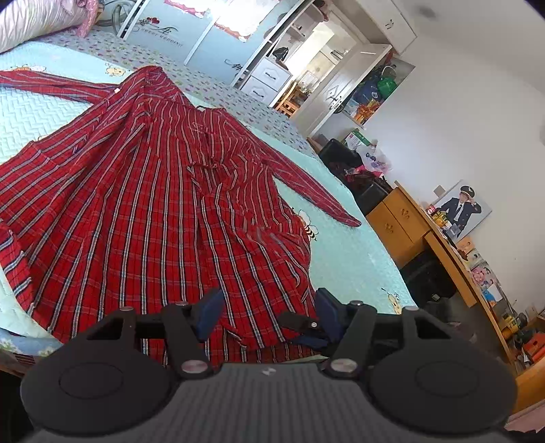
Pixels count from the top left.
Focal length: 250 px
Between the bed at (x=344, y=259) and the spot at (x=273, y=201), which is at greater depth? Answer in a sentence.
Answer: My answer is the bed at (x=344, y=259).
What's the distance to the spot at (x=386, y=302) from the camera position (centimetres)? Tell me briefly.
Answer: Somewhere near 65.7 centimeters.
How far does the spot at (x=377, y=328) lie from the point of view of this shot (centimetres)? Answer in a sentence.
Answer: It's about 8.3 centimeters away.
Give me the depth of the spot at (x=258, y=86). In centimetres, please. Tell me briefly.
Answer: Around 240.0 centimeters.
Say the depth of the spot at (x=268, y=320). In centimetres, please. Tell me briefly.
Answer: Close to 32.0 centimeters.
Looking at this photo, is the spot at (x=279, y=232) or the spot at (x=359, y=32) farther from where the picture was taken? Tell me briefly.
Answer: The spot at (x=359, y=32), by depth.
